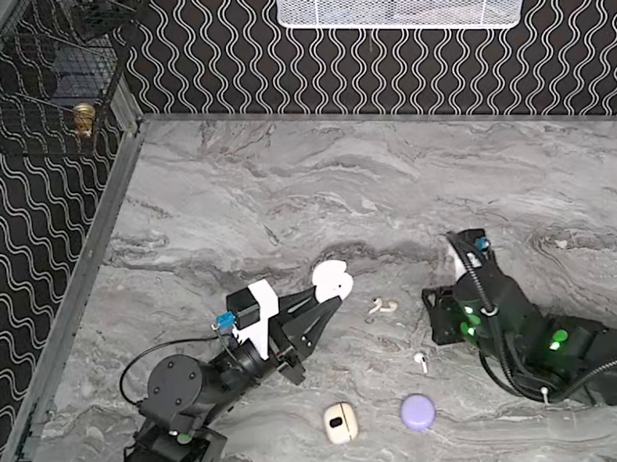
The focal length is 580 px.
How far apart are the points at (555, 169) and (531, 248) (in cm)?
19.9
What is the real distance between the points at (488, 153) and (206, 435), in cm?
75.2
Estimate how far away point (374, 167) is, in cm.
114.9
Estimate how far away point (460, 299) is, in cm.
63.4
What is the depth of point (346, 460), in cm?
81.8
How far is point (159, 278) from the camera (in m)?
0.994
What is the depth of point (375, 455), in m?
0.819
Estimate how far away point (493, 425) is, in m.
0.844
